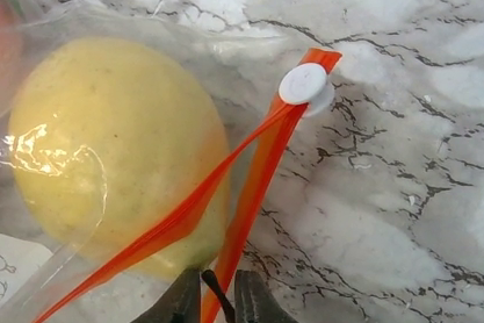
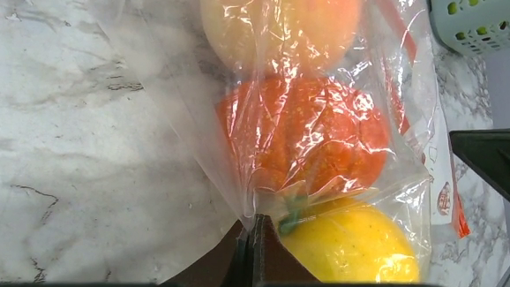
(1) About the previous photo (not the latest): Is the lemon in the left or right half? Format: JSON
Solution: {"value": "left"}
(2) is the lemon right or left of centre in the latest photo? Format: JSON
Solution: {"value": "right"}
